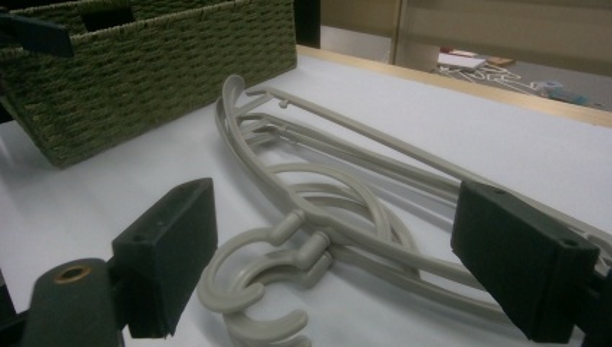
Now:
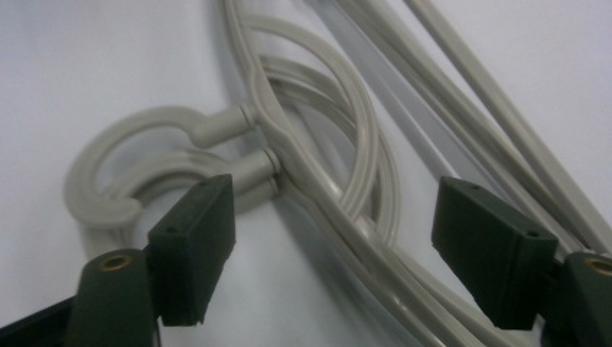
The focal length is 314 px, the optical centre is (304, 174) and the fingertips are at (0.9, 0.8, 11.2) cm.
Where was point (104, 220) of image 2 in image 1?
[238, 303]
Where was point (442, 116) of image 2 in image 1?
[416, 186]
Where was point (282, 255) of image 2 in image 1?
[354, 299]
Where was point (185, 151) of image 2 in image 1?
[265, 254]
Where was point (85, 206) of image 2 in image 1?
[218, 300]
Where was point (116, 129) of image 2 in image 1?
[215, 254]
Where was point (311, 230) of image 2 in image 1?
[364, 278]
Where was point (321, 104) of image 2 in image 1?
[334, 202]
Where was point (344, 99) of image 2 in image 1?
[348, 193]
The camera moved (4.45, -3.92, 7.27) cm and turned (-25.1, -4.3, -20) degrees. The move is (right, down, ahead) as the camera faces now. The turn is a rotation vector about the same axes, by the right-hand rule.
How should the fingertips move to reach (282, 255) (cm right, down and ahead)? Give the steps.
Same point in image 1: (354, 299)
Lens distortion: small
Corrected for the turn = (354, 299) rotated by (25.1, 4.3, 20) degrees = (354, 171)
Shift in y = 171 - 255 = -84 px
Pixels from centre = 171 - 174 = -3 px
Depth = (focal length * move down - pixels from centre * move ahead) / shift = (314 * (-3.92) - (-3) * 7.27) / (-84) = (-1230.88 - (-21.81)) / (-84) = -1209.07 / (-84) = 14.4 cm
Right of the camera = (x - centre x) * depth / focal length = (282 - 304) * 14.4 / 314 = -1.0 cm
Down from the camera = (y - centre y) * depth / focal length = (255 - 174) * 14.4 / 314 = 3.7 cm
From the fingertips = (right, down, depth) - fingertips = (-1.0, 3.7, 14.4) - (0.9, 0.8, 11.2) = (-1.9, 2.9, 3.2) cm
Between the fingers? no
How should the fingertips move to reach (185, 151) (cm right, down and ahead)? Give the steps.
Same point in image 1: (265, 254)
Lens distortion: small
Corrected for the turn = (265, 254) rotated by (25.1, 4.3, 20) degrees = (288, 103)
Shift in x = 288 - 185 = 103 px
Pixels from centre = 288 - 304 = -16 px
Depth = (focal length * move right - pixels from centre * move ahead) / shift = (314 * 4.45 - (-16) * 7.27) / 103 = (1397.3 - (-116.32)) / 103 = 1513.62 / 103 = 14.7 cm
Right of the camera = (x - centre x) * depth / focal length = (185 - 304) * 14.7 / 314 = -5.6 cm
Down from the camera = (y - centre y) * depth / focal length = (151 - 174) * 14.7 / 314 = -1.1 cm
From the fingertips = (right, down, depth) - fingertips = (-5.6, -1.1, 14.7) - (0.9, 0.8, 11.2) = (-6.5, -1.9, 3.5) cm
Between the fingers? no
